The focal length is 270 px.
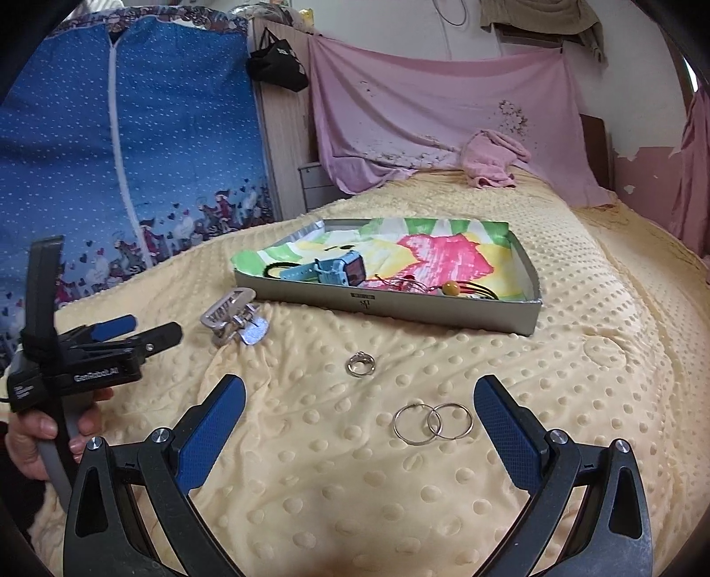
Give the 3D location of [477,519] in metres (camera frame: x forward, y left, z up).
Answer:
(0.092, -0.060, -0.109)

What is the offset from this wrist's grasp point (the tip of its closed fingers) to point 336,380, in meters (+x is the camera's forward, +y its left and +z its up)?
(0.066, 0.016, -0.023)

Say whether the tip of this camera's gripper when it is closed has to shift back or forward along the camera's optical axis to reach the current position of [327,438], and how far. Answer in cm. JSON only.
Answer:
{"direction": "forward", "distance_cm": 2.5}

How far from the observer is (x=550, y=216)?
0.539 meters

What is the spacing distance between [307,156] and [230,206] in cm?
73.4

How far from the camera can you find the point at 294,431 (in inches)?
6.30

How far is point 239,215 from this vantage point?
108.5 cm

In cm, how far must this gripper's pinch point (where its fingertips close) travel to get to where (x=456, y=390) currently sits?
8.0

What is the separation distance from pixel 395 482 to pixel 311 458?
0.175 feet

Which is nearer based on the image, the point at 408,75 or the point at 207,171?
the point at 207,171

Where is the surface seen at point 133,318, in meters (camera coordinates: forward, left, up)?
(0.220, 0.240, -0.020)

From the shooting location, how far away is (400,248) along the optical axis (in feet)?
1.380

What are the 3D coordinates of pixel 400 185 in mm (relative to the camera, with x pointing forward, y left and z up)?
(1070, -182, 478)

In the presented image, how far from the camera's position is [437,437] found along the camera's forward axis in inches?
5.58

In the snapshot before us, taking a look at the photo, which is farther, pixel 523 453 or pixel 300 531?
pixel 300 531

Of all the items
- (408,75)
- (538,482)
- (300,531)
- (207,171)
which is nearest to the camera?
(538,482)

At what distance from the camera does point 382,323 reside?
0.820ft

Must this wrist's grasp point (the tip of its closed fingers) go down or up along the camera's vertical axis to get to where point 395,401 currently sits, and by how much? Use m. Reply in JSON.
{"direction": "down", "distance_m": 0.030}

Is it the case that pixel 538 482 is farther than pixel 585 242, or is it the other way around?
pixel 585 242

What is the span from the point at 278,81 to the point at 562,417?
5.403 ft

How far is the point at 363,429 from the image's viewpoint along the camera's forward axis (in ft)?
0.505

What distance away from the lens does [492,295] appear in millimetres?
265

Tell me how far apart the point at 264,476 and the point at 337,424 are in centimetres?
5.8

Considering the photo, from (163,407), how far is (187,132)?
1.066 meters

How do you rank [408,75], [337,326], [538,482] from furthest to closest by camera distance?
[408,75]
[337,326]
[538,482]

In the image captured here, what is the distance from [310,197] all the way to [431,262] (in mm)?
1375

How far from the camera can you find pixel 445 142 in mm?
1216
